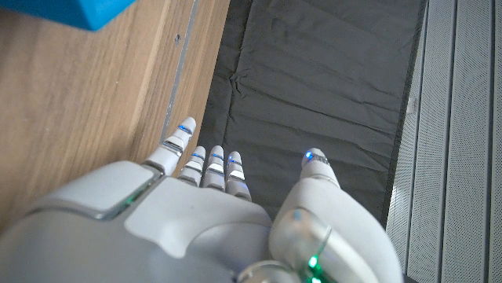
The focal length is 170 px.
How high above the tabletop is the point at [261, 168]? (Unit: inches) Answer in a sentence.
Relative to the tabletop, the height of the point at [261, 168] is 8.9 inches.
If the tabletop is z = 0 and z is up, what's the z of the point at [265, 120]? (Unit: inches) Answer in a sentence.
Measured up from the tabletop, the point at [265, 120] is at 8.1 inches.
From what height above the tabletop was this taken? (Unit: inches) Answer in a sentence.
The camera is 4.1 inches above the tabletop.
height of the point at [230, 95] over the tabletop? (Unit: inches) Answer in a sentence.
Measured up from the tabletop, the point at [230, 95] is at 2.3 inches.
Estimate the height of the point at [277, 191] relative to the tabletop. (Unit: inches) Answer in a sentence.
Relative to the tabletop, the height of the point at [277, 191] is 12.0 inches.
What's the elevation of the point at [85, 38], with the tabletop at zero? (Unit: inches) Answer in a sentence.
The point at [85, 38] is 0.0 inches above the tabletop.
